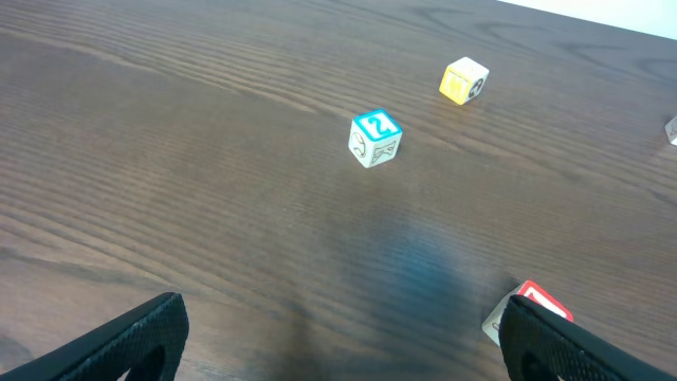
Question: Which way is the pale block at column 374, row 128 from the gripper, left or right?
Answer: Right, no doubt.

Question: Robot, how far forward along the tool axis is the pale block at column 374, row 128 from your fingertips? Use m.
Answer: Roughly 0.184 m ahead of the tips.

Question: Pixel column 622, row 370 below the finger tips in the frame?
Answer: Yes.

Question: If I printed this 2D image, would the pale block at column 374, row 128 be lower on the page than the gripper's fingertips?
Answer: No.

